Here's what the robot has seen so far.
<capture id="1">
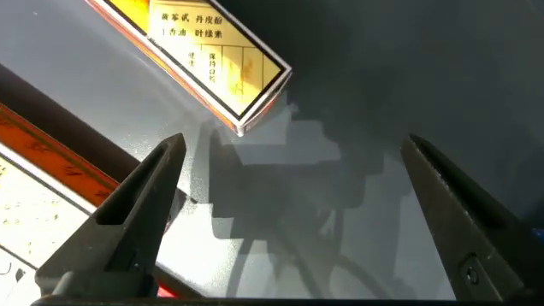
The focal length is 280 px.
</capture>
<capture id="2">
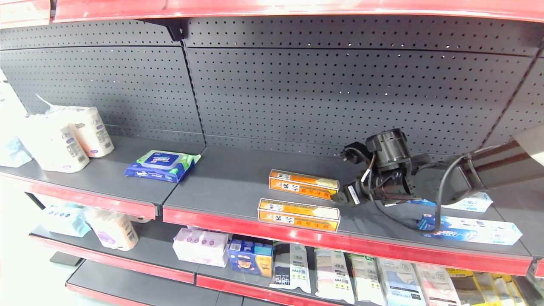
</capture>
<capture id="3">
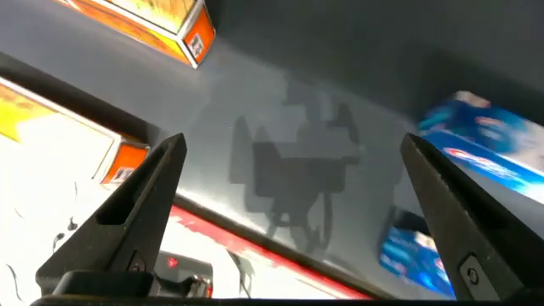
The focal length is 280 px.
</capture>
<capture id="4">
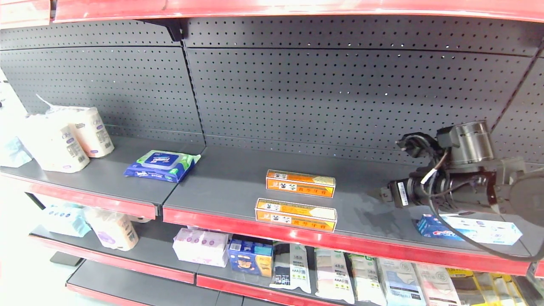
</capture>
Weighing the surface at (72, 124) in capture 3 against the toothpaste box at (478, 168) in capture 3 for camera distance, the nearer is the surface at (72, 124) in capture 3.
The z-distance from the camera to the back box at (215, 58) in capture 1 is 12.4 cm.
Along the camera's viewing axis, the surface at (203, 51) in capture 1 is 12.4 cm out.
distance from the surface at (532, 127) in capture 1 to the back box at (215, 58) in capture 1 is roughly 22.0 cm
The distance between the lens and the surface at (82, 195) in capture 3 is 22.2 cm.
